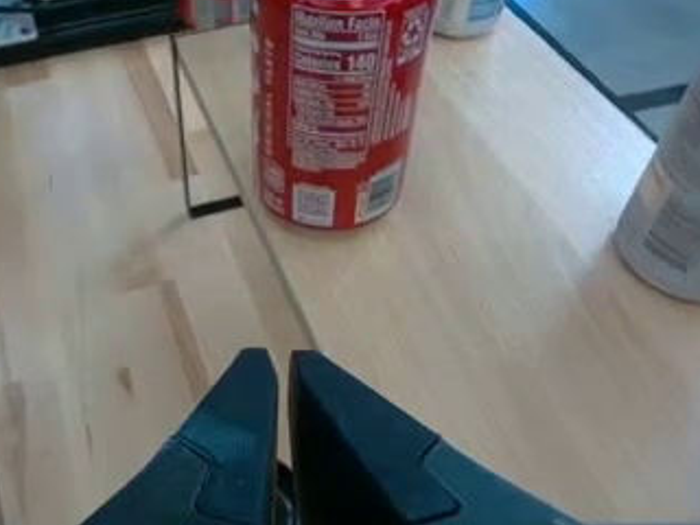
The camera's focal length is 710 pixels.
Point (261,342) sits 447 millimeters from the camera.
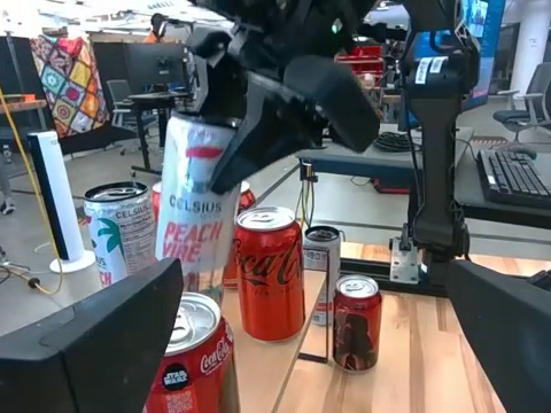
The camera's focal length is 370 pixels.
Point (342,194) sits 3667 millimeters from the camera.
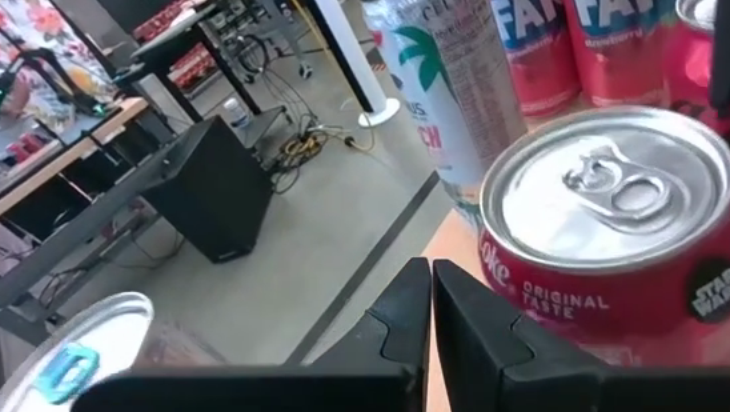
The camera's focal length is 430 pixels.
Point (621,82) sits 264 millimeters from the camera.
